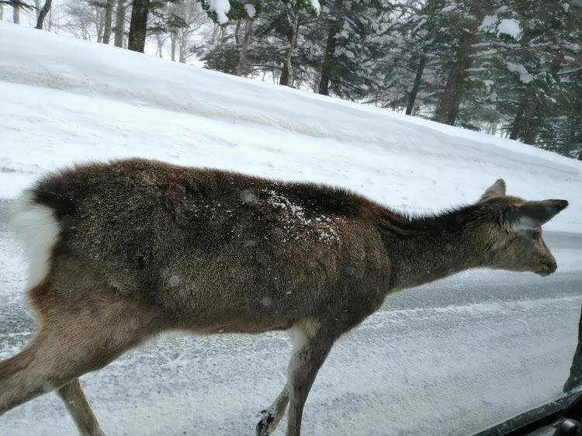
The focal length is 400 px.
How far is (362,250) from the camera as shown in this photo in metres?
2.78

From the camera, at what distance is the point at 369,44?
2259cm

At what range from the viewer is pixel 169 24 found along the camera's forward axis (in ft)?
49.3

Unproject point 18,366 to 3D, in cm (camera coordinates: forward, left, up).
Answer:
(188, 128, -70)

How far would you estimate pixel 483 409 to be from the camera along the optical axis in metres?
3.40

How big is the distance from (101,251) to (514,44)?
19.9 metres

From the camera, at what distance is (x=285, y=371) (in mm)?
3383

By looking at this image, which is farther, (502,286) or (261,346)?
(502,286)

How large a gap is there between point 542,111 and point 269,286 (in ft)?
74.6

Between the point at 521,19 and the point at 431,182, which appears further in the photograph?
the point at 521,19

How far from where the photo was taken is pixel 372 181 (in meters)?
9.70

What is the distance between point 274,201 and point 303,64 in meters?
20.5

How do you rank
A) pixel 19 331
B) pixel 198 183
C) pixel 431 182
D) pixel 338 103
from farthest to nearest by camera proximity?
pixel 338 103
pixel 431 182
pixel 19 331
pixel 198 183

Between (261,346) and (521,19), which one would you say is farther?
(521,19)

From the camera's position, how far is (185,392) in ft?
9.45

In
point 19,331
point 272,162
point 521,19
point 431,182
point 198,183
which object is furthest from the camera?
point 521,19

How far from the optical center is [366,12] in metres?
22.2

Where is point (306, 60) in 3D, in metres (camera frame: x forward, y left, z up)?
(21.08, -0.80, 8.31)

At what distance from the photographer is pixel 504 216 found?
3.39 meters

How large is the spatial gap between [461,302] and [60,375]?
15.9 feet

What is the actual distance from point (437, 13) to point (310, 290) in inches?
787

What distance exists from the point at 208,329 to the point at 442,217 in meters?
2.15

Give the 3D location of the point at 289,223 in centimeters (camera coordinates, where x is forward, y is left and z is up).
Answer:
(251, 1, -4)
